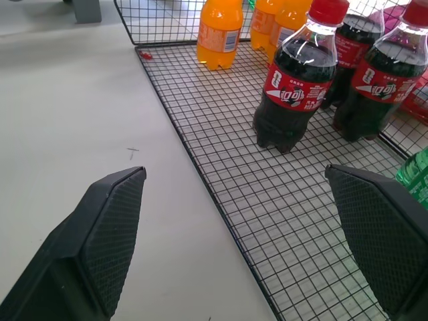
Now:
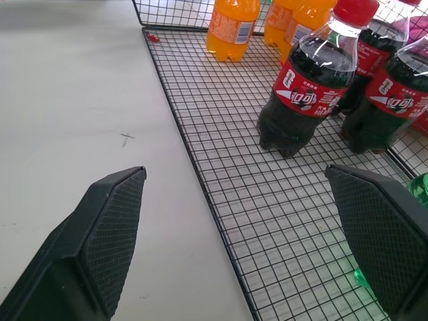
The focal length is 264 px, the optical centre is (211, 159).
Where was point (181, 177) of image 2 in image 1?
[187, 182]
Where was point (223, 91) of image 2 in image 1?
[217, 97]
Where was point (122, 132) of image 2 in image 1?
[128, 147]
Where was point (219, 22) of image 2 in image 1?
[206, 34]
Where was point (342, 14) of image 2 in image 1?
[317, 16]
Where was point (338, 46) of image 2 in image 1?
[317, 44]
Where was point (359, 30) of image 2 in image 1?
[334, 28]
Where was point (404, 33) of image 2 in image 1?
[380, 24]
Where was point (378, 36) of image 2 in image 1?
[356, 30]
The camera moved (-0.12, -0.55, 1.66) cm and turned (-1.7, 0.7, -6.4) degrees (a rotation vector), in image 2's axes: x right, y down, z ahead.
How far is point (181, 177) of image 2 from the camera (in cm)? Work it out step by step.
In image 1: (187, 182)
Lens distortion: small
Corrected for the turn = (187, 182) rotated by (1.7, -0.7, 6.4) degrees = (182, 171)
Shift in y = 171 - 177 = -6 px, too small to triangulate
Estimated depth ~ 24.9 cm
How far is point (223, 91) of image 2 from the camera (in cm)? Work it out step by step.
In image 1: (217, 97)
Lens distortion: small
Corrected for the turn = (217, 97) rotated by (1.7, -0.7, 6.4) degrees = (221, 90)
Shift in x = 221 - 223 = -2 px, too small to triangulate
Estimated depth ~ 35.0 cm
